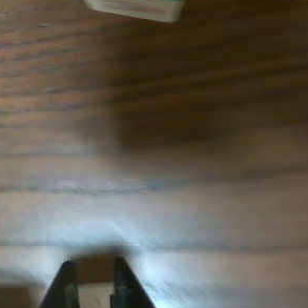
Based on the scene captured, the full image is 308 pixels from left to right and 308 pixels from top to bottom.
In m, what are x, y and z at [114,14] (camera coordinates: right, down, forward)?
(-0.015, -0.050, 0.123)

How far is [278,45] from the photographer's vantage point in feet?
0.415

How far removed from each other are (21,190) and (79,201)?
0.025 meters

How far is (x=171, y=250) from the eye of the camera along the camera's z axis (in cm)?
13.9

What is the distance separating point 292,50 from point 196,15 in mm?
34

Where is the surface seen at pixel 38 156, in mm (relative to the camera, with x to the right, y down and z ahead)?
(-46, 1, 131)

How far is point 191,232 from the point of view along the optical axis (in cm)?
13.8

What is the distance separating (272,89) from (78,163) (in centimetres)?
7.5

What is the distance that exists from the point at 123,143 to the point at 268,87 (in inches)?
2.12

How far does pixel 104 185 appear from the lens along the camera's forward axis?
134 mm

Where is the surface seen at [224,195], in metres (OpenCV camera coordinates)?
(0.025, 0.016, 0.135)

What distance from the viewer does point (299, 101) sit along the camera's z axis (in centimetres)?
13.0

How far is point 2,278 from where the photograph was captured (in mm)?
141

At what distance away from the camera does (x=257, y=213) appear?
13.7 centimetres

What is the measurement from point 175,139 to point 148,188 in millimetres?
22

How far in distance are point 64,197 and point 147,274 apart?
47 millimetres

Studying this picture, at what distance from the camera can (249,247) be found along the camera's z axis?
13.9 cm

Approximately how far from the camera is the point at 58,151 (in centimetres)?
13.1
